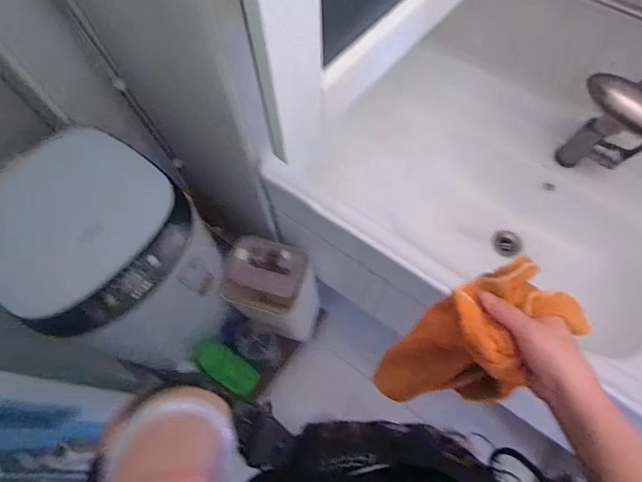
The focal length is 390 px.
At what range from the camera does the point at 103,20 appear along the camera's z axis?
0.716 m

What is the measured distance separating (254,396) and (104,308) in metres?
0.614

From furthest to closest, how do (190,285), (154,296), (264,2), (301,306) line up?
(301,306)
(190,285)
(154,296)
(264,2)

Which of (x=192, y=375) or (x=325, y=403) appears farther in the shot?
(x=325, y=403)

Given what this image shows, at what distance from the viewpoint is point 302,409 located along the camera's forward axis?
4.294ft

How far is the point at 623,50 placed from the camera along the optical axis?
0.704 meters

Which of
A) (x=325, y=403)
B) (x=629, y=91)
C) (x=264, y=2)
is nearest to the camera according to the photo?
(x=264, y=2)

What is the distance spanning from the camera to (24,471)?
0.653m

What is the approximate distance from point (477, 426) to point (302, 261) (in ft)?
2.227

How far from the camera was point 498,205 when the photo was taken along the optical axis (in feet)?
2.921

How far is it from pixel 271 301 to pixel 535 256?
25.57 inches

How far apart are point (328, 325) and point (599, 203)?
86.2 cm

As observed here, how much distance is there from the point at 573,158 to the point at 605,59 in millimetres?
187

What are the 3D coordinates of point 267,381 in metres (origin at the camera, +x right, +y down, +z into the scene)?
(-0.166, 0.433, 1.202)

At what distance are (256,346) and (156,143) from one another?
1.966ft

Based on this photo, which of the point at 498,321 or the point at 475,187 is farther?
the point at 475,187

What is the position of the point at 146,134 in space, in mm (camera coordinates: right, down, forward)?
(-421, -255, 941)

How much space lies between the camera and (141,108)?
884 mm

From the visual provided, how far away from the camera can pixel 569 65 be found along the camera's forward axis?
0.761 m

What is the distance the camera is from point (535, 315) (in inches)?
14.84

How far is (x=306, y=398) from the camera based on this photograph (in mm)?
1317

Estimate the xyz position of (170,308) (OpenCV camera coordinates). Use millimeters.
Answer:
(-331, 148, 860)

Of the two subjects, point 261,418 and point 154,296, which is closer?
point 154,296
